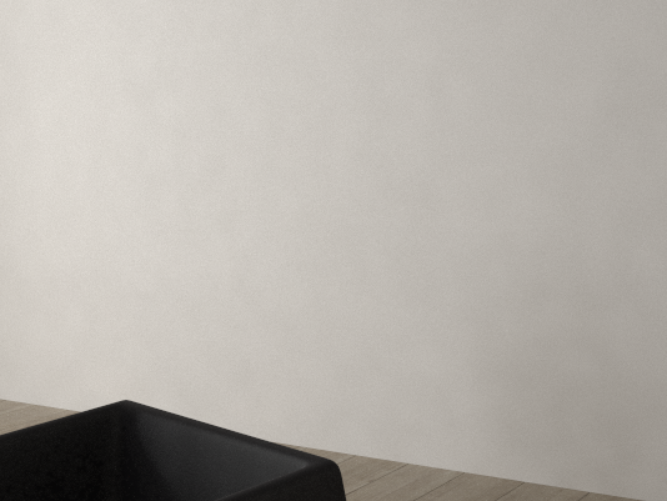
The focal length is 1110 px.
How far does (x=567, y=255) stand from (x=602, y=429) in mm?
496

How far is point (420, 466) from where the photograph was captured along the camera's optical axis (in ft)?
11.7

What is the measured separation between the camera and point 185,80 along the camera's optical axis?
3956 millimetres

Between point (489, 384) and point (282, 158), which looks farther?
point (282, 158)

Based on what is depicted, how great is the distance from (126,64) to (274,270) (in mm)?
1003

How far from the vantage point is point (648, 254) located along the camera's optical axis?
3109 mm

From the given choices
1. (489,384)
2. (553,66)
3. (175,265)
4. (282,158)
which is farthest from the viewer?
(175,265)

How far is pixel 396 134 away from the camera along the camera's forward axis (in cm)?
350

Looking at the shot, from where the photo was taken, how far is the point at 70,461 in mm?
1838

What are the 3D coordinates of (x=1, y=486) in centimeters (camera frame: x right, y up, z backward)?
(-53, -38, -176)

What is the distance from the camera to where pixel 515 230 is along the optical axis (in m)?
3.31

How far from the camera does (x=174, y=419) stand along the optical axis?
1783 millimetres

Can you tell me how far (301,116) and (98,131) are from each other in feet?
3.17

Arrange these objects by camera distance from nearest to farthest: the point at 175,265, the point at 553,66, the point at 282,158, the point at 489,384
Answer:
the point at 553,66, the point at 489,384, the point at 282,158, the point at 175,265

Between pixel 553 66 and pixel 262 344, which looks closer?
pixel 553 66

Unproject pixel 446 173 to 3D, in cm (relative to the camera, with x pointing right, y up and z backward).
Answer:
(34, 24, -342)

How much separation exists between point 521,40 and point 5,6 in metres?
2.29

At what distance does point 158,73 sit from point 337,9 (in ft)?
2.67

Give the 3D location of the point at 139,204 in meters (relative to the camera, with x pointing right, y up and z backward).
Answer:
(-0.73, 0.17, -4.14)

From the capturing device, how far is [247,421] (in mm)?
3947

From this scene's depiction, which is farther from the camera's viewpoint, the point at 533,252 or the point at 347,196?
the point at 347,196

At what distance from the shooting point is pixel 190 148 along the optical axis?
3.97 m

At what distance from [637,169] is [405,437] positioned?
44.5 inches
